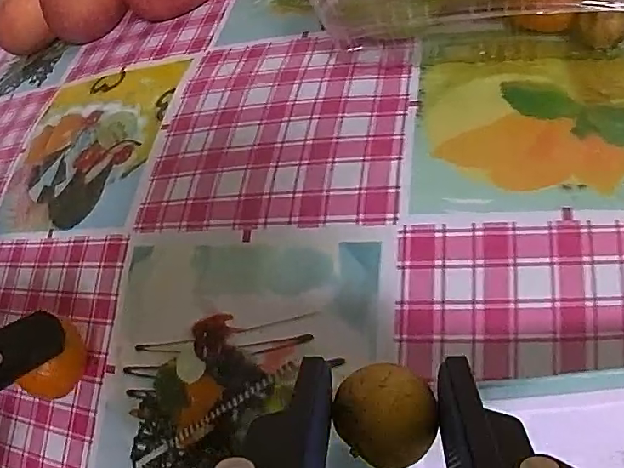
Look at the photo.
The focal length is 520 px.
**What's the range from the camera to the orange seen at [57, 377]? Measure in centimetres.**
It's 17.1 centimetres away.

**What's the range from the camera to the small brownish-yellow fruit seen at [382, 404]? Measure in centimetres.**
It's 10.9 centimetres away.

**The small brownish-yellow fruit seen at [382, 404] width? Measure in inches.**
1.0 inches wide.

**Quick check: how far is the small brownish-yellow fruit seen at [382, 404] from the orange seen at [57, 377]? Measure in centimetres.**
It's about 14.2 centimetres.

